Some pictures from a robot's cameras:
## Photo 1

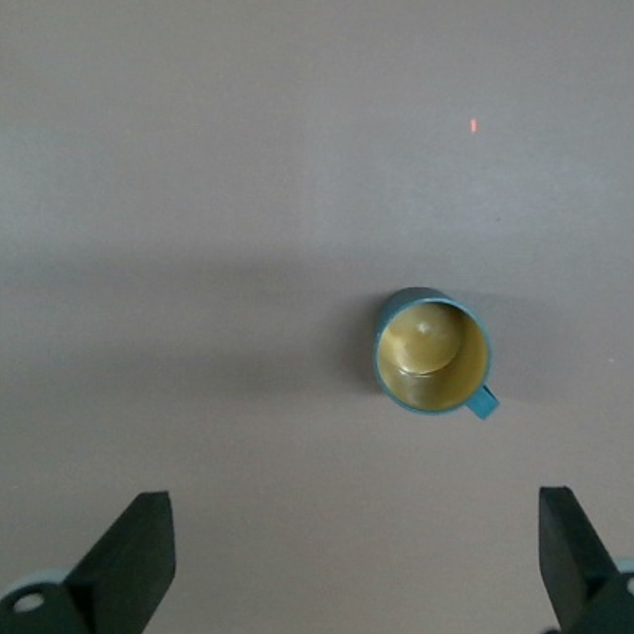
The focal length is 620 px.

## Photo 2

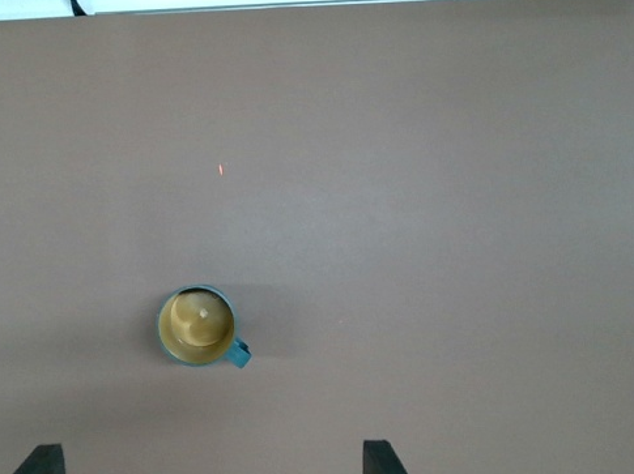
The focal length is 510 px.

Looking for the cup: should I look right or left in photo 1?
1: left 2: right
2
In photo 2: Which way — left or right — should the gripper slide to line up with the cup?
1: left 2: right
1
